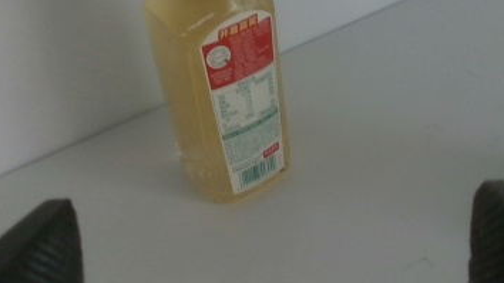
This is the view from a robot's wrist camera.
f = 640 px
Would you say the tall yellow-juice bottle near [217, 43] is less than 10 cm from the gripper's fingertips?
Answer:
Nope.
